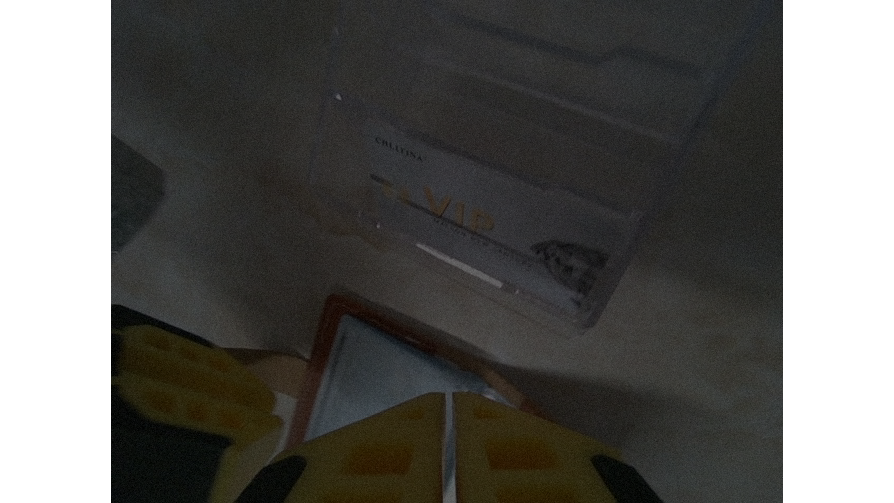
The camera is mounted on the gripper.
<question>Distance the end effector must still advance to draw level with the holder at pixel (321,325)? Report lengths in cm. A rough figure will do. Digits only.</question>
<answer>9</answer>
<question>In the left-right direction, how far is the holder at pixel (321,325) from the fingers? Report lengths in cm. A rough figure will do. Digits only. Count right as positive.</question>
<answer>-6</answer>
